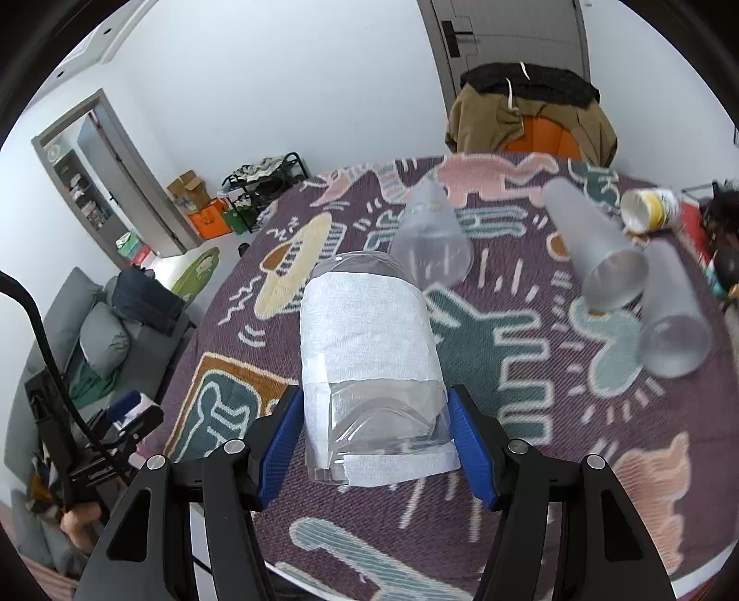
**Question:** What's the z-distance of the spot at pixel column 558, row 510 from the camera (cm)? A rough figure will do. Return JSON.
**Answer:** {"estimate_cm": 15}

**Question:** I'm checking: the spot at pixel column 540, row 277 further than 57 cm from the camera? Return JSON.
**Answer:** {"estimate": false}

**Question:** Can you tell me which is farther away, the spot at pixel column 245, row 134 or the spot at pixel column 358, row 541? Return JSON.
**Answer:** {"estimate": "spot at pixel column 245, row 134"}

**Question:** Between the spot at pixel column 276, row 535 and the spot at pixel column 227, row 375, what's the distance (cm)? A rough figure will do. Return JSON.
**Answer:** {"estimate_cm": 21}

**Question:** What distance separates the spot at pixel column 473, row 96 from the camera (cm)? A rough figure will do. Return JSON.
**Answer:** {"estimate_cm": 70}

